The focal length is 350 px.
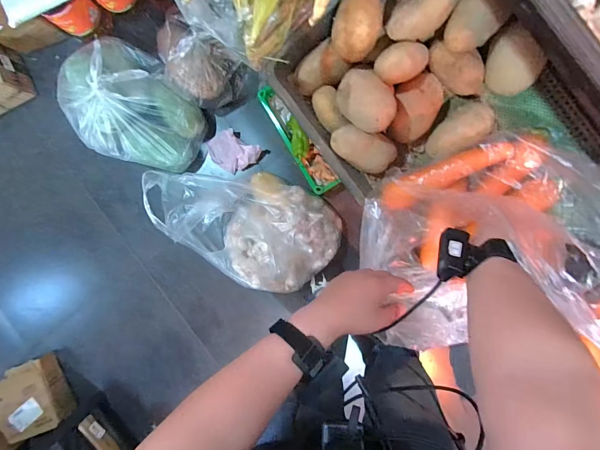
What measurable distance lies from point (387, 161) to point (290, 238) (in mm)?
583

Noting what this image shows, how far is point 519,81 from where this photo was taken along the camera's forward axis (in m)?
0.55

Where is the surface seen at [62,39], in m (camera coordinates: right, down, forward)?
(-0.896, -0.699, 1.282)

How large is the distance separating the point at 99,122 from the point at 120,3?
1.410 ft

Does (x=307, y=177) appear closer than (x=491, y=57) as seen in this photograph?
No

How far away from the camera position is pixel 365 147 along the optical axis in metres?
0.56

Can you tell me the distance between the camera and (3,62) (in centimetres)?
120.4

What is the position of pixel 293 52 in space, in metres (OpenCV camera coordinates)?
(-0.012, -0.290, 0.588)

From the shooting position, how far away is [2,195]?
1423 millimetres

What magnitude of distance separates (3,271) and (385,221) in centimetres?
169.4

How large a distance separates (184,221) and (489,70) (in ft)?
3.05

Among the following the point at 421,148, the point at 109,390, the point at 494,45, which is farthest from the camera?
the point at 109,390

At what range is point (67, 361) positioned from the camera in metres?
1.39

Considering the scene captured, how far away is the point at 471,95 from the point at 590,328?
1.350 ft

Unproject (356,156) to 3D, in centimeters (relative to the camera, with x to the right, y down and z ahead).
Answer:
(9.0, -11.0, 56.6)

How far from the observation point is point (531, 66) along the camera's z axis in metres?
0.54

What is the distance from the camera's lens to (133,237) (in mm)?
1410

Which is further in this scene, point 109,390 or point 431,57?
point 109,390

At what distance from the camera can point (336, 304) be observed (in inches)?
17.07

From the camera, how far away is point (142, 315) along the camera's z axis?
1.45 m

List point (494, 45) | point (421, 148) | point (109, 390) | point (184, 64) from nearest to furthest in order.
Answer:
point (494, 45)
point (421, 148)
point (184, 64)
point (109, 390)

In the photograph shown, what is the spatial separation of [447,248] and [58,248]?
1592 millimetres

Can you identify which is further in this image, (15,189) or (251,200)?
(15,189)
